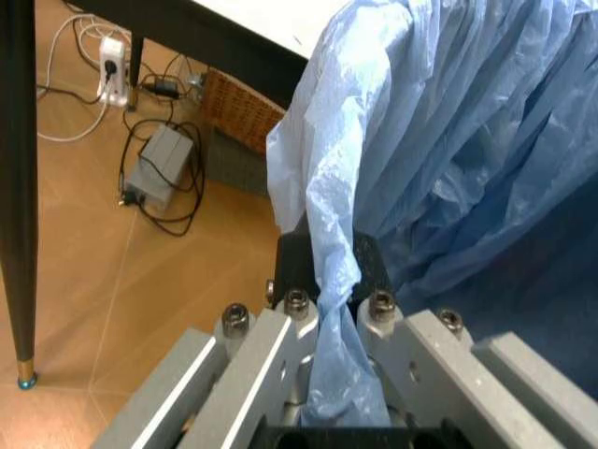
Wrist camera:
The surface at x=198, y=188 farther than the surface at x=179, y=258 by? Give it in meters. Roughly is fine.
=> About 0.15 m.
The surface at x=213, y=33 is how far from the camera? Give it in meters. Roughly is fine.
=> About 0.24 m.
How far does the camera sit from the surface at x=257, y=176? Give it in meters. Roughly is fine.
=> About 1.18 m.
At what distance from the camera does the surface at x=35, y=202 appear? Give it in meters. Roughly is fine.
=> About 0.43 m.
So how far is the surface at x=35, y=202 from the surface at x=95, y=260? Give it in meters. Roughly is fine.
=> About 0.48 m.
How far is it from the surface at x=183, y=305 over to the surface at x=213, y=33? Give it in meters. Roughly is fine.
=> About 0.77 m.
